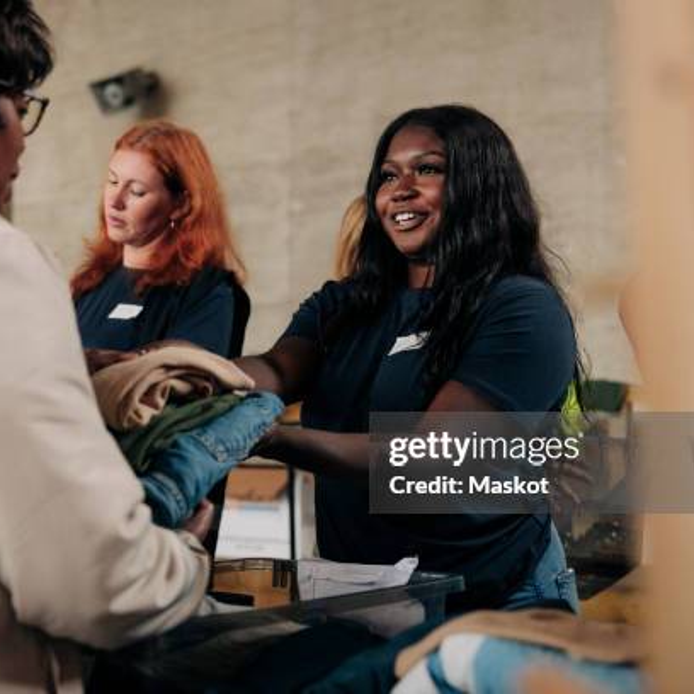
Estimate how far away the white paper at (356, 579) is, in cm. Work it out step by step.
Edges: (295, 572), (416, 570)
Actual span ~ 13.6 cm
Span in pixels = sqrt((416 - 295)**2 + (572 - 570)**2) = 121 px
Focal length ~ 960 px
Depth = focal length * actual span / span in pixels = 960 * 13.6 / 121 = 107.9 cm
